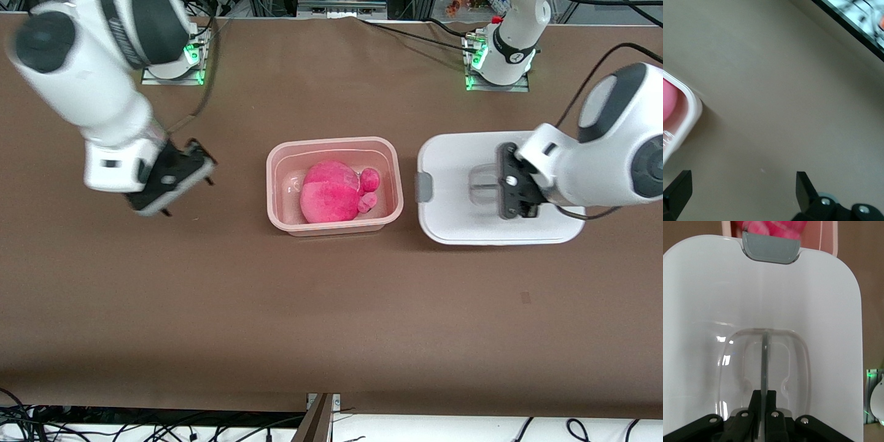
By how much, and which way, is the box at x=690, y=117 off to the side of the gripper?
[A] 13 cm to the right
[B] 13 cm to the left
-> [B] 13 cm to the left
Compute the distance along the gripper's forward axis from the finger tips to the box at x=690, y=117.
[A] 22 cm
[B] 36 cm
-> [A] 22 cm
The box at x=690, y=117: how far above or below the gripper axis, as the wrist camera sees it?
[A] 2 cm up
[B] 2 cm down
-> [A] 2 cm up
